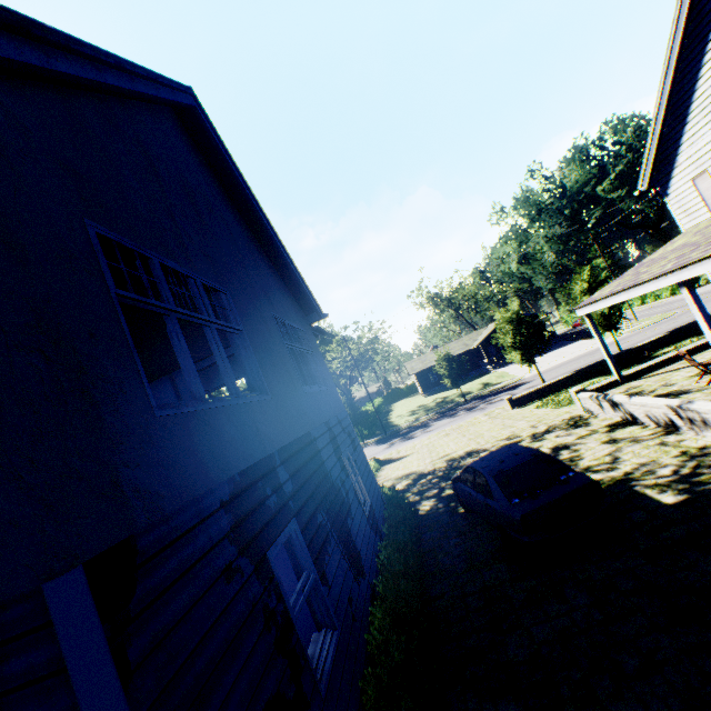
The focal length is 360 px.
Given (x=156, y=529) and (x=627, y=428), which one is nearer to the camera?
(x=156, y=529)

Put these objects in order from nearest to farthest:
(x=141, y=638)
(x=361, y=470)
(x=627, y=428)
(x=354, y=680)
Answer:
1. (x=141, y=638)
2. (x=354, y=680)
3. (x=361, y=470)
4. (x=627, y=428)

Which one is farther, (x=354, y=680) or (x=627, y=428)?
(x=627, y=428)

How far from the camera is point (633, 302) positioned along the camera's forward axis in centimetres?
6000

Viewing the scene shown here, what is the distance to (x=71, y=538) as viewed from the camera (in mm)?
2096

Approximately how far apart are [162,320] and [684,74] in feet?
62.0

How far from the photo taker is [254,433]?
4.91 m

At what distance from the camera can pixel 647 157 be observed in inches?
545

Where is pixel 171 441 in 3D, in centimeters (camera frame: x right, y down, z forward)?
(-169, 79, 326)

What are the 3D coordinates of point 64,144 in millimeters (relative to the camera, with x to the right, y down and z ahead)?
(-2985, -2163, 3652)

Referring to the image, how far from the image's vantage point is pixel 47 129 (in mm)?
3490

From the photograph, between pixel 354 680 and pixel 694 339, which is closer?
pixel 354 680

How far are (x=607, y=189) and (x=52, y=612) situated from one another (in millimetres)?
95265

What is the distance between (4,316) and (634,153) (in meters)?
101

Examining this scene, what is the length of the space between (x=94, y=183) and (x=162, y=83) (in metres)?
3.34

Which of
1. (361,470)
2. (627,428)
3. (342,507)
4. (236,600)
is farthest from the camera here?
(627,428)

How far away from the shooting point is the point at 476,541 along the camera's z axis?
27.6ft

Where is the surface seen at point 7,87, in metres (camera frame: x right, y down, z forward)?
(-3.15, -2.42, 3.21)

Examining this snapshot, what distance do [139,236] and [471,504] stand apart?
8.90 metres

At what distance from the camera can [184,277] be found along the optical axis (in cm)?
498

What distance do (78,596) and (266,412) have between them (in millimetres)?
3632

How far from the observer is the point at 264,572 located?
148 inches

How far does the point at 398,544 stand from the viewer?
8.55 meters
